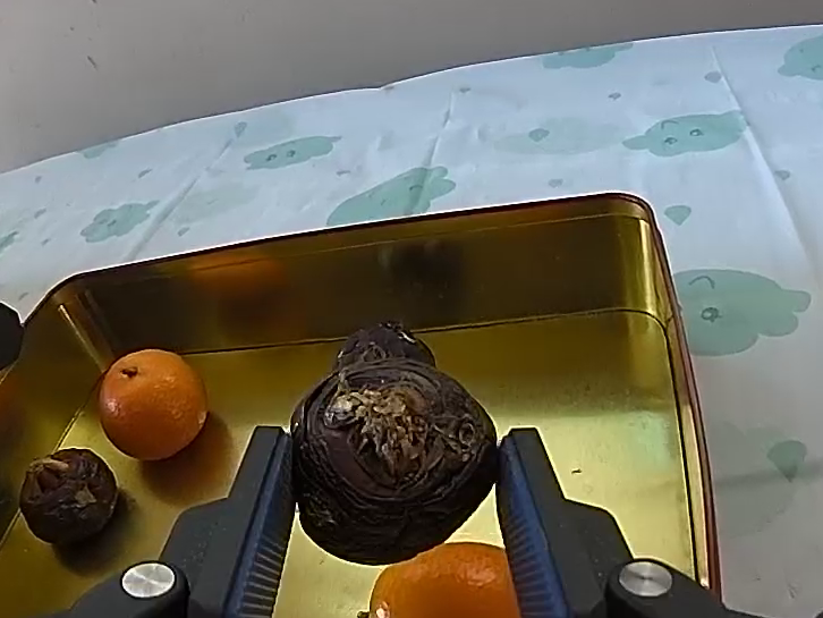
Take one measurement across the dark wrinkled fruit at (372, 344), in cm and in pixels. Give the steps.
True size ≈ 2.7 cm
Opposite edges: (342, 346), (423, 343)
Apparent size = √((423 - 342)² + (346 - 343)²) = 81 px
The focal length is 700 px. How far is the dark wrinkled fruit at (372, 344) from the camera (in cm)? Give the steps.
Depth = focal length × true size / apparent size = 700 × 2.7 / 81 = 23.3 cm
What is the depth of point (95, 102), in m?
0.74
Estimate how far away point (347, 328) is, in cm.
26.6
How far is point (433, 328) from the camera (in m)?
0.26
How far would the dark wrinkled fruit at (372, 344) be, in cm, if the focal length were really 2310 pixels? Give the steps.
Depth = focal length × true size / apparent size = 2310 × 2.7 / 81 = 77.0 cm
